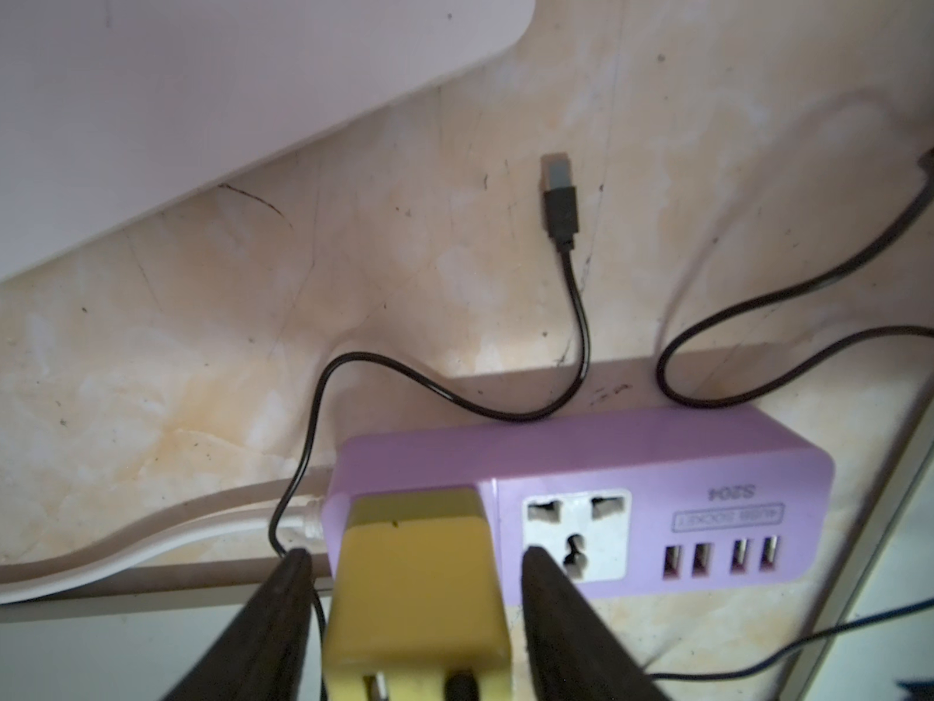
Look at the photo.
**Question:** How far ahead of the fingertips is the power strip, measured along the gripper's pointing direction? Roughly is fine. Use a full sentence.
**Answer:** Moving straight along its axis, the tool tip reaches the level of the power strip after 3 centimeters.

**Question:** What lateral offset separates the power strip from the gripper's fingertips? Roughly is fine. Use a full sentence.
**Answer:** Lining my fingers up with the power strip takes a sideways move of 8 centimeters to the right.

